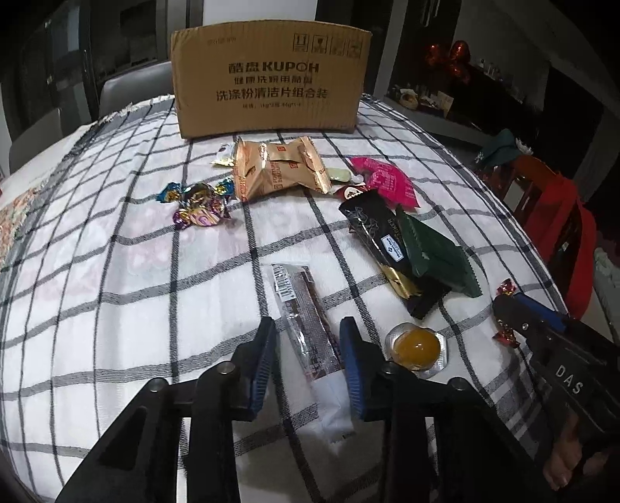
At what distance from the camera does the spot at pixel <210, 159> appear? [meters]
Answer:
That's 0.226 m.
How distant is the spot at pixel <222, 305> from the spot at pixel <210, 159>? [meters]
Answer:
Best guess: 0.173 m.
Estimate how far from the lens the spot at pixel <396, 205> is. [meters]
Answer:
It's roughly 0.196 m from the lens.
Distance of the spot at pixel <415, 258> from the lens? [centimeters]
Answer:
Depth: 13.3 cm.
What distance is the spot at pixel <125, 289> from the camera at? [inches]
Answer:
Looks like 5.1 in.
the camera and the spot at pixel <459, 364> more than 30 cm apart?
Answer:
no
